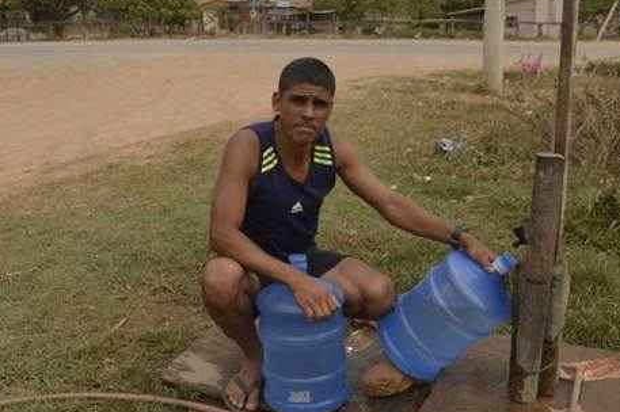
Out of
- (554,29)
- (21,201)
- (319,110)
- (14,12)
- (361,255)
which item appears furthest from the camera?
(14,12)

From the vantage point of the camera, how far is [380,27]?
115 ft

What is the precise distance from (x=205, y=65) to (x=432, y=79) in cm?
586

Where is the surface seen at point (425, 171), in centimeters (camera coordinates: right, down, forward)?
(101, -30, 678)

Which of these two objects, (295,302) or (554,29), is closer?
(295,302)

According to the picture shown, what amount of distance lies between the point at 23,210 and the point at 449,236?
4.17m

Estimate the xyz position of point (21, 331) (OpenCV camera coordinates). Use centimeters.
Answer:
(-145, 63, 379)

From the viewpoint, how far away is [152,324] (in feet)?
12.7

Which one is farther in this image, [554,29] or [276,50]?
[554,29]

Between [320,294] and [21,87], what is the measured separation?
13.8m

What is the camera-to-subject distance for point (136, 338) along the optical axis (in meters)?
3.73

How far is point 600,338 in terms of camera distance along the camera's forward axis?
3.58 m

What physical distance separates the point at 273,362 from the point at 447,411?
682mm

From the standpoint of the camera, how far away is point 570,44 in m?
2.50

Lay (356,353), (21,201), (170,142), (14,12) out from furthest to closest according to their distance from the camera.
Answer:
(14,12), (170,142), (21,201), (356,353)

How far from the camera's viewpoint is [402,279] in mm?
4301

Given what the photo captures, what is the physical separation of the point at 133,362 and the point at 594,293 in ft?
7.73

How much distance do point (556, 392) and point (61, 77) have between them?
14854mm

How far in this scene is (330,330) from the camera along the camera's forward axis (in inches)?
114

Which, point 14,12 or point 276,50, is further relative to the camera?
point 14,12

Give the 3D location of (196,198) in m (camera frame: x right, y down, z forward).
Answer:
(-0.91, -0.06, 6.06)

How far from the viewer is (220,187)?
289cm

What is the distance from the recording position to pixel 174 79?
1486cm
